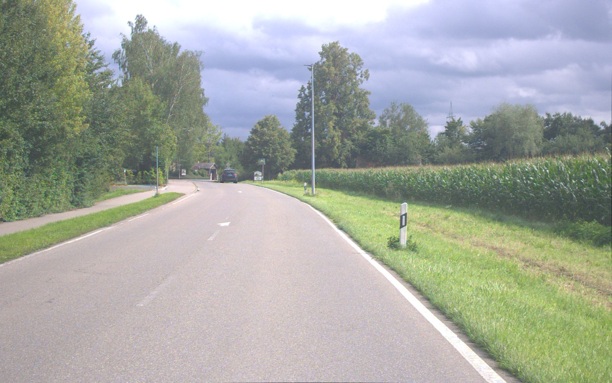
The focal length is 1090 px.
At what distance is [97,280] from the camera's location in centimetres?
1531

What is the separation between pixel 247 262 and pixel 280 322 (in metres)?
7.55

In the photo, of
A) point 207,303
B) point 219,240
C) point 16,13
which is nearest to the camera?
point 207,303

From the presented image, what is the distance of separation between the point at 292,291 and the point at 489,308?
3.08 meters

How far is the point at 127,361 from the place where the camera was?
8.75 m

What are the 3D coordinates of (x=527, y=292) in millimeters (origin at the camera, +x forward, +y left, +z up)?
(14203, -2901, -1357)

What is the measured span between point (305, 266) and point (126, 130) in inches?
1725

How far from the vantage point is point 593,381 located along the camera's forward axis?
751cm

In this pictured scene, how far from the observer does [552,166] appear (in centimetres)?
3580

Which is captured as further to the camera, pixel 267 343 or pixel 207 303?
pixel 207 303

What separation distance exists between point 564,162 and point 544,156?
5986 mm

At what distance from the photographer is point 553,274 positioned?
1693cm

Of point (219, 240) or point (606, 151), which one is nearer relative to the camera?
point (219, 240)

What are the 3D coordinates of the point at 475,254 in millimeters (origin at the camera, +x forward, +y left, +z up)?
(21020, -3309, -1269)

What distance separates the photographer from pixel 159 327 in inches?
418

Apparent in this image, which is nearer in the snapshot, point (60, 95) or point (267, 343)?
point (267, 343)

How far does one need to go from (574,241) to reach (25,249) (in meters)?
12.6

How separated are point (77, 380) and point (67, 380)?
0.13 m

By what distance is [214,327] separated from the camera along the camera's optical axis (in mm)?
10635

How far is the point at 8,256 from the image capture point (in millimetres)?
18783

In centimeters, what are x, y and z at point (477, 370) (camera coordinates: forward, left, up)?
(851, -136, -142)

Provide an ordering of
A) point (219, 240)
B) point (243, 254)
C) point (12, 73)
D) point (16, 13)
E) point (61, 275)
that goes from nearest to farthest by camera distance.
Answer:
1. point (61, 275)
2. point (243, 254)
3. point (219, 240)
4. point (12, 73)
5. point (16, 13)

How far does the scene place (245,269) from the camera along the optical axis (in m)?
16.9
